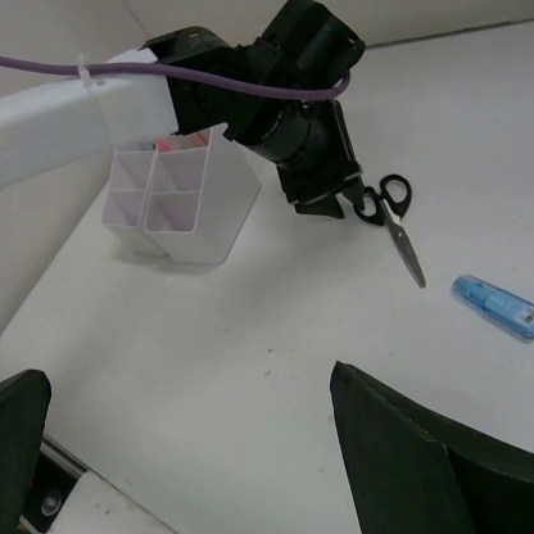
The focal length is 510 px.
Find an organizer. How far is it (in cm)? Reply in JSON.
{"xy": [182, 195], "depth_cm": 63.7}
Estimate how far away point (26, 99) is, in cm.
36.7
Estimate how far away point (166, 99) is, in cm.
37.7
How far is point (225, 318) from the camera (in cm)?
60.6
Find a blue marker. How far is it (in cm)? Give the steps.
Position in the image: (510, 311)
Opposite edges: (493, 320), (507, 292)
Span in pixels = √((507 - 493)² + (320 - 292)²) = 31 px
Actual span ≈ 2.7 cm
Depth = focal length × actual span / span in pixels = 510 × 2.7 / 31 = 44.4 cm
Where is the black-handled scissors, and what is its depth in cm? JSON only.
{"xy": [388, 212], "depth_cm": 54.7}
